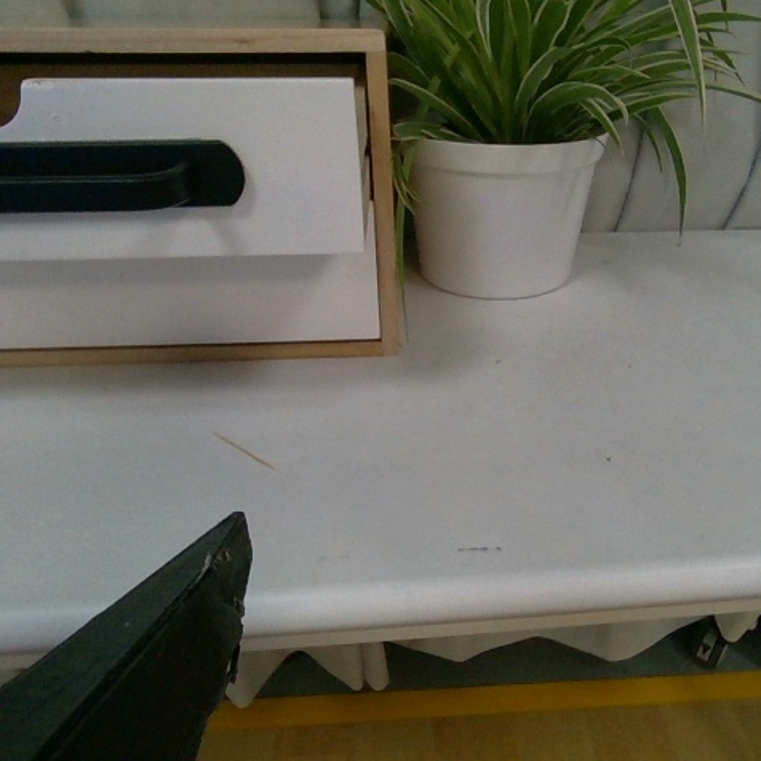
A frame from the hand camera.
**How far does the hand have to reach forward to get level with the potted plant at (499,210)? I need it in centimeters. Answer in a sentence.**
In the pointing direction, the distance still to close between the jaws and the potted plant at (499,210) is 41.6 cm.

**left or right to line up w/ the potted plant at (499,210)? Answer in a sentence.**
To line up with the potted plant at (499,210), the gripper must shift right.

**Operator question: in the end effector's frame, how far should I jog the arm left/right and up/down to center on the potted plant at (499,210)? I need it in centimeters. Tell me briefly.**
It's 3.1 cm right and 5.9 cm down.

